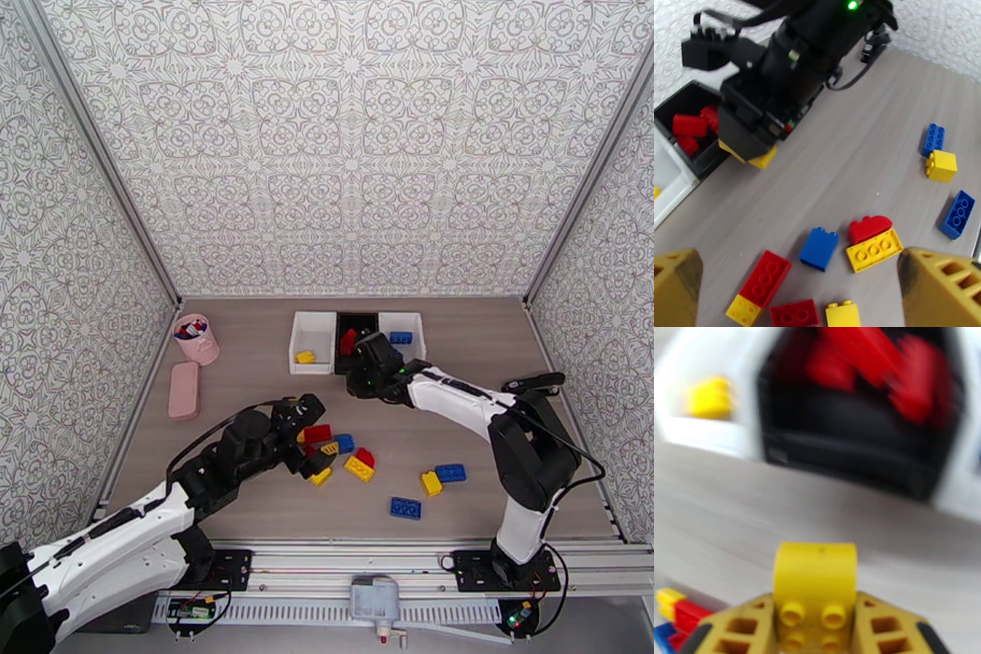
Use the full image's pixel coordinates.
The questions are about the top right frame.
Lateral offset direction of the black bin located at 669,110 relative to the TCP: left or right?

Left

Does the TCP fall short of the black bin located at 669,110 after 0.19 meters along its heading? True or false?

True

